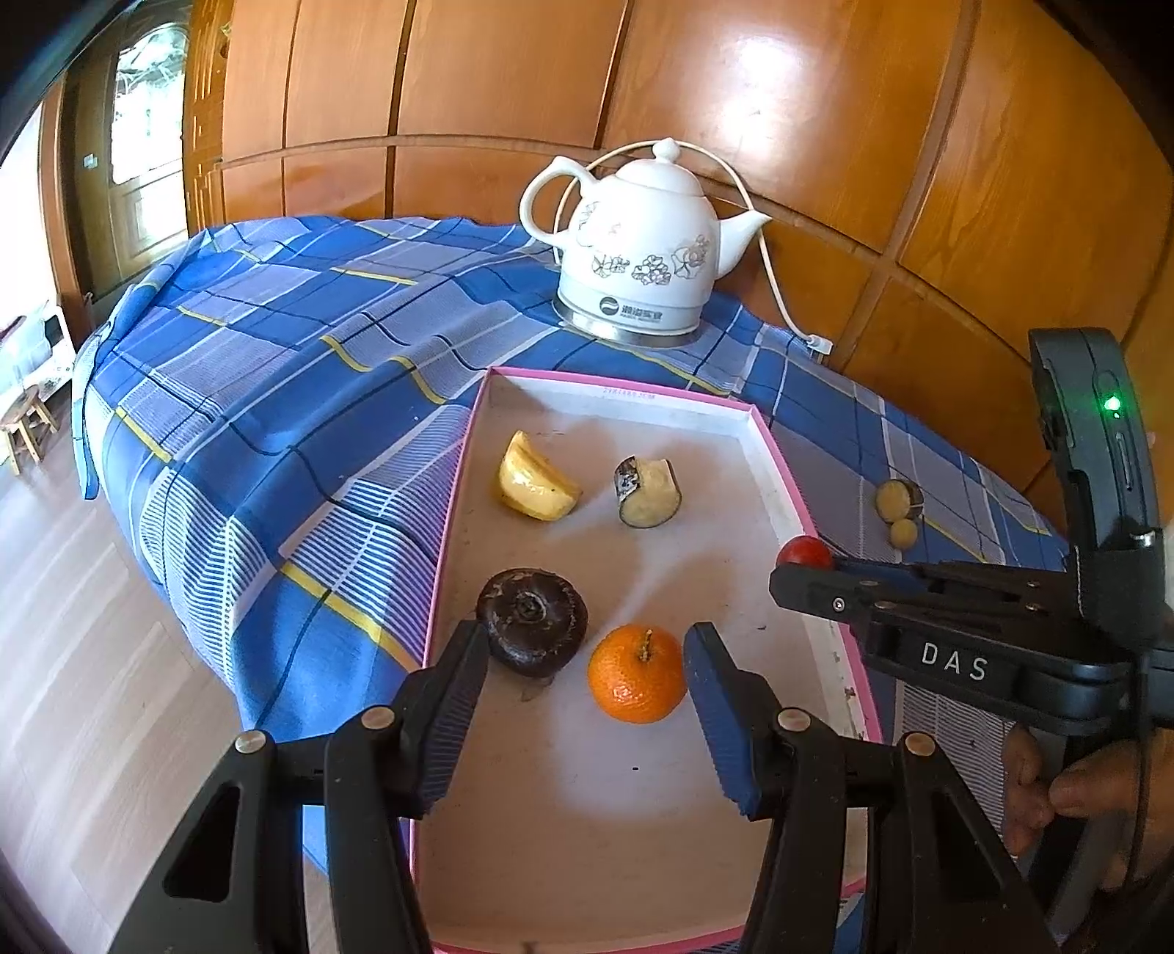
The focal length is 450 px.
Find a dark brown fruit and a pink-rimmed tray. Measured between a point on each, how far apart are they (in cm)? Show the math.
Dark brown fruit: at (533, 621), depth ≈ 17.2 cm
Pink-rimmed tray: at (789, 489), depth ≈ 25.0 cm
Gap across the image ≈ 15.3 cm
Depth gap = 25.0 − 17.2 = 7.8 cm
Total distance = √(gap across the image² + depth gap²) = √(15.3² + 7.8²) = 17.2 cm
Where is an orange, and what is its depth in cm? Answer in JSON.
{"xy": [637, 681], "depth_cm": 15.1}
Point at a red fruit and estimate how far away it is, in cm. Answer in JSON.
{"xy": [806, 551], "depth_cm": 17.6}
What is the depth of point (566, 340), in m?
0.374
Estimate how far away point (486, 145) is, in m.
0.490
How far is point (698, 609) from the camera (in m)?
0.216
